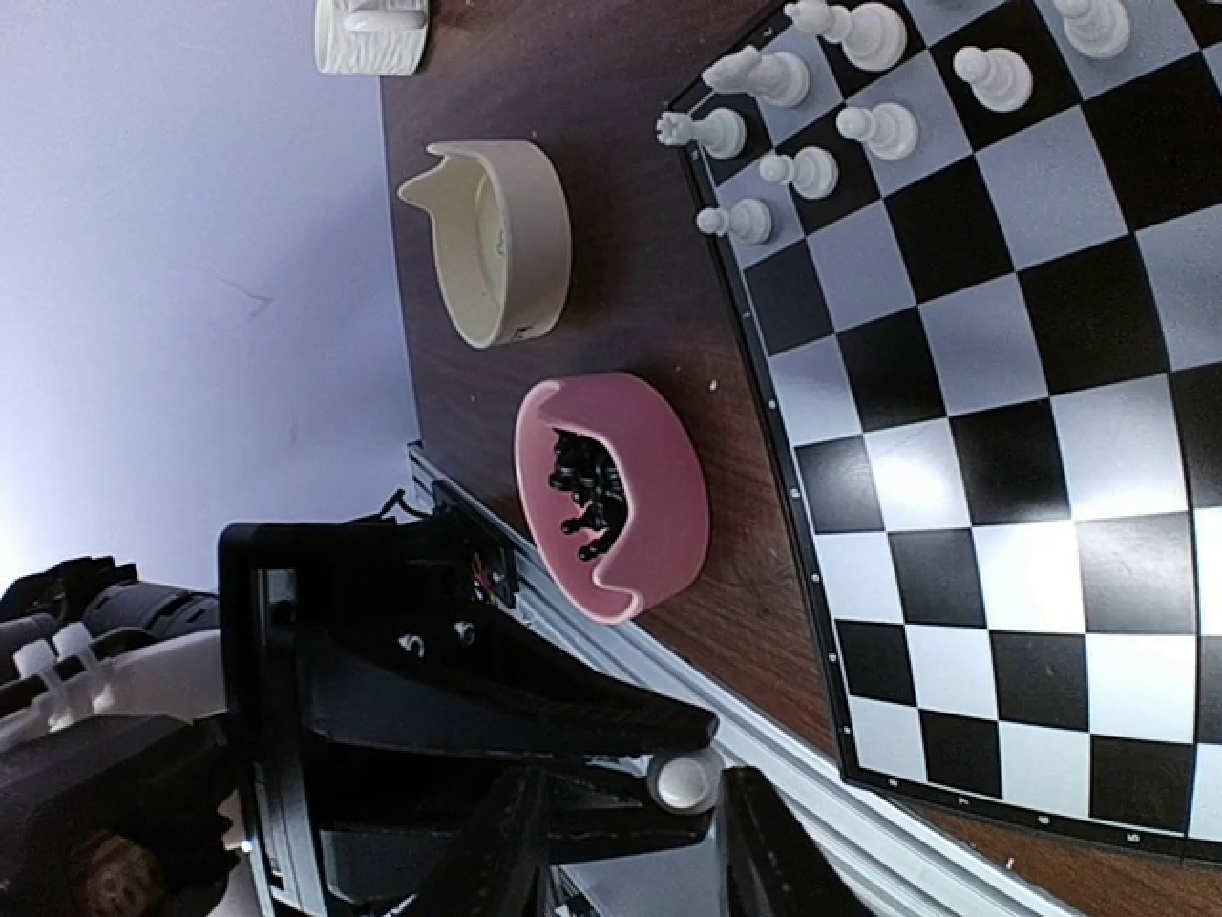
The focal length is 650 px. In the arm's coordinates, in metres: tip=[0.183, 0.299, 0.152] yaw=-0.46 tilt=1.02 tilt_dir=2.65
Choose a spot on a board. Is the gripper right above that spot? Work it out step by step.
Board: pixel (982, 329)
Where the gripper would land: (1017, 559)
Offset right in the image ≈ -0.023 m
Offset up in the image ≈ 0.057 m
Image right, in the arm's axes = (cos(yaw), sin(yaw)) = (cos(-0.46), sin(-0.46)) = (0.896, -0.444)
Image up, in the arm's axes = (-sin(yaw), cos(yaw)) = (0.444, 0.896)
Move = offset right · image right + offset up · image up = -0.023 · (0.896, -0.444) + 0.057 · (0.444, 0.896) = (0.005, 0.061) m
New position = tip + move = (0.183, 0.299) + (0.005, 0.061) = (0.188, 0.360) m
Distance to move = √(0.005² + 0.061²) = 0.061 m
Lined up (within 0.02 m)? 0.061 ≥ 0.02, so no
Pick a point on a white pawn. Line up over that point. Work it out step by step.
White pawn: pixel (999, 75)
Where the gripper would land: (1017, 559)
Offset right in the image ≈ -0.016 m
Offset up in the image ≈ 0.120 m
Image right, in the arm's axes = (cos(yaw), sin(yaw)) = (cos(-0.46), sin(-0.46)) = (0.896, -0.444)
Image up, in the arm's axes = (-sin(yaw), cos(yaw)) = (0.444, 0.896)
Move = offset right · image right + offset up · image up = -0.016 · (0.896, -0.444) + 0.120 · (0.444, 0.896) = (0.039, 0.115) m
New position = tip + move = (0.183, 0.299) + (0.039, 0.115) = (0.222, 0.414) m
Distance to move = √(0.039² + 0.115²) = 0.121 m
Lined up before the move (within 0.02 m)? 0.121 ≥ 0.02, so no
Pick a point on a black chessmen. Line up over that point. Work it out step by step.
Black chessmen: pixel (587, 472)
Where the gripper would land: (1017, 559)
Offset right in the image ≈ -0.217 m
Offset up in the image ≈ -0.051 m, ignoring height (the point only appears above the landing spot because of the viewpoint)
Image right, in the arm's axes = (cos(yaw), sin(yaw)) = (cos(-0.46), sin(-0.46)) = (0.896, -0.444)
Image up, in the arm's axes = (-sin(yaw), cos(yaw)) = (0.444, 0.896)
Move = offset right · image right + offset up · image up = -0.217 · (0.896, -0.444) + (-0.051) · (0.444, 0.896) = (-0.217, 0.051) m
New position = tip + move = (0.183, 0.299) + (-0.217, 0.051) = (-0.034, 0.350) m
Distance to move = √((-0.217)² + 0.051²) = 0.223 m
Lined up before the move (within 0.02 m)? 0.223 ≥ 0.02, so no
